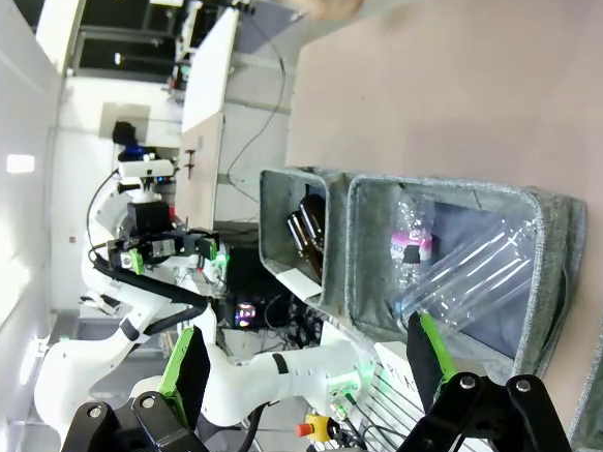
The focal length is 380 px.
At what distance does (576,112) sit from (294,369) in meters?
0.703

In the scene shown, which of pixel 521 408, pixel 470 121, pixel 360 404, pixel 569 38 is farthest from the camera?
pixel 360 404

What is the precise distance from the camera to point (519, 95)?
40.9cm

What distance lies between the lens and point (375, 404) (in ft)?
2.226

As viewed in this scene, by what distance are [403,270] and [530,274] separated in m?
0.238

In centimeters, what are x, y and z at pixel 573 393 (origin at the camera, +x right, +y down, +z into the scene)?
(29.8, 17.5, 30.2)

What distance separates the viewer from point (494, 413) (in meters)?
0.084

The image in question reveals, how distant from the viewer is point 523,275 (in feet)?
1.304

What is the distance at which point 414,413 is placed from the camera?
569 millimetres

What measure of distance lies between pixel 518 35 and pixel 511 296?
1.116ft

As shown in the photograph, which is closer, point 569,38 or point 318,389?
point 569,38

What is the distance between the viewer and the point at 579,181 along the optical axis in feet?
1.085

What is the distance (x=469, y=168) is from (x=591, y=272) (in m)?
0.240

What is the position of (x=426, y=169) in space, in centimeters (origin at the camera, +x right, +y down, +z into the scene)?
(20.7, -9.5, 59.9)

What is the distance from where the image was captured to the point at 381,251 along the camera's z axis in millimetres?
624

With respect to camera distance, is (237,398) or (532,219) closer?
(532,219)

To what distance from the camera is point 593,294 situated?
0.305m

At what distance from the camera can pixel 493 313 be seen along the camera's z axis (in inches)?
17.00

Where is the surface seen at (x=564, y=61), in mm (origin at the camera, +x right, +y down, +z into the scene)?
(308, -196, 335)

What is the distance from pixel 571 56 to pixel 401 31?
0.402 meters

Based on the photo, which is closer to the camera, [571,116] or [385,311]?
[571,116]

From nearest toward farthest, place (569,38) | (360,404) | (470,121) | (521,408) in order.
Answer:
(521,408), (569,38), (470,121), (360,404)

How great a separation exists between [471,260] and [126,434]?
48.2cm
